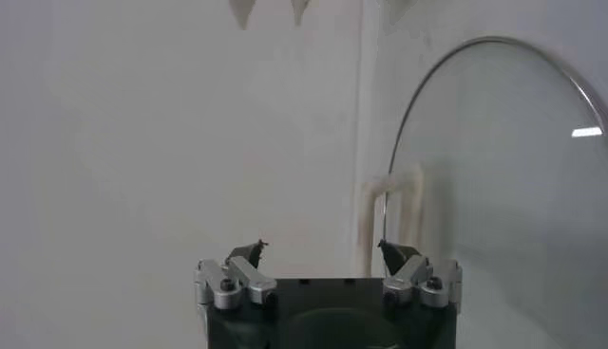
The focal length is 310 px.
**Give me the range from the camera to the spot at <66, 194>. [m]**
0.556 meters

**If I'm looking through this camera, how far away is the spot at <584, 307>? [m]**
0.137 meters

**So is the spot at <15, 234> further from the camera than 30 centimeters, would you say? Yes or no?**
yes

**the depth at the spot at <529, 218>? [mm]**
169 millimeters

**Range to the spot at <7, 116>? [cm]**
54.4 centimeters

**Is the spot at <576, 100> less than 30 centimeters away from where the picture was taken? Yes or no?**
yes

